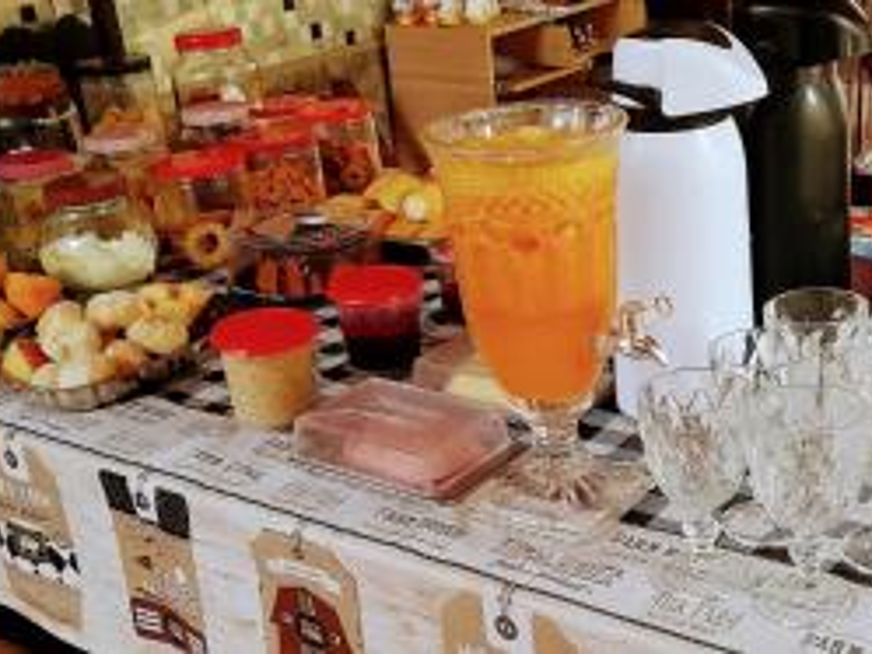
- What's the real length of the plastic container @ (404, 438), longest dimension in feet?
- 0.6 ft.
